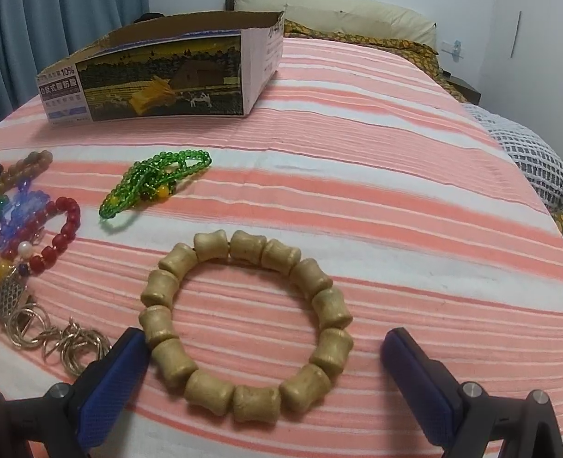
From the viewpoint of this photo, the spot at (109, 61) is twenty centimetres away.
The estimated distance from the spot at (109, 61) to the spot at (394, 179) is twenty-eight centimetres.
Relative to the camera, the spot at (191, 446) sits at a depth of eight centimetres.
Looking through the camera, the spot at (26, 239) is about thirteen centimetres away.
